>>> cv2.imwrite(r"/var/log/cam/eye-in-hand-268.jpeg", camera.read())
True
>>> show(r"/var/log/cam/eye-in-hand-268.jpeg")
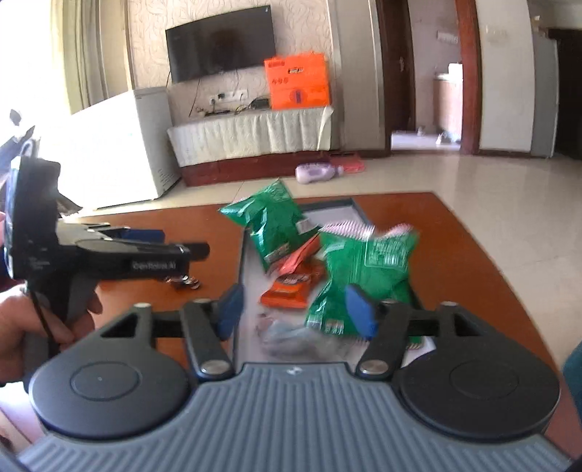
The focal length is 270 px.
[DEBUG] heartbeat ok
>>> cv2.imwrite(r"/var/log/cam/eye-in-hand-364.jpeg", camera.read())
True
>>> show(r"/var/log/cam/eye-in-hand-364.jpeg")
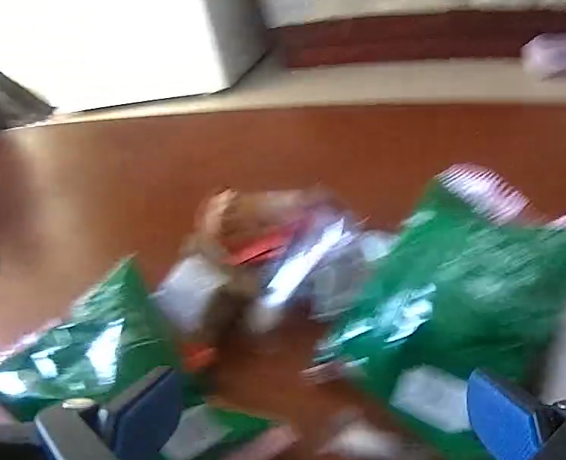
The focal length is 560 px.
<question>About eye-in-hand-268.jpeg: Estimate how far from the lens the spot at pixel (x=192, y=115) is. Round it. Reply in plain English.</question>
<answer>That's 2.1 m.</answer>
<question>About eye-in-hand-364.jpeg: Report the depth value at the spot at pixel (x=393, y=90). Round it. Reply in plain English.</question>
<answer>Close to 1.7 m.</answer>
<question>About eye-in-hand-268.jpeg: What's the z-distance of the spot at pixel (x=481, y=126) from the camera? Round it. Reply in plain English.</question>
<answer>Its depth is about 2.0 m.</answer>
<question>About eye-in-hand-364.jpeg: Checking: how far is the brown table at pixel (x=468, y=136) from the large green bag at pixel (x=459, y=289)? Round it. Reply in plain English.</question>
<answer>0.3 m</answer>
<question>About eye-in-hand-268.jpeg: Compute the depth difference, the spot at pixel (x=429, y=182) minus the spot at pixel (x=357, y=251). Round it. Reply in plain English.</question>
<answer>The spot at pixel (x=429, y=182) is farther by 1.4 m.</answer>
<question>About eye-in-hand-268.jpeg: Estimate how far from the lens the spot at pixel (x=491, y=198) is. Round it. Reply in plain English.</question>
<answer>The depth is 1.4 m.</answer>
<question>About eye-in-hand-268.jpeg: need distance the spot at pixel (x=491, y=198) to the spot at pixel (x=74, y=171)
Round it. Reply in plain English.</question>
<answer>That's roughly 3.2 m.</answer>
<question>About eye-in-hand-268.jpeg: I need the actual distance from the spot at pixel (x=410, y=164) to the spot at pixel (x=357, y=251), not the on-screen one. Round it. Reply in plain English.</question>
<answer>That's roughly 2.1 m.</answer>
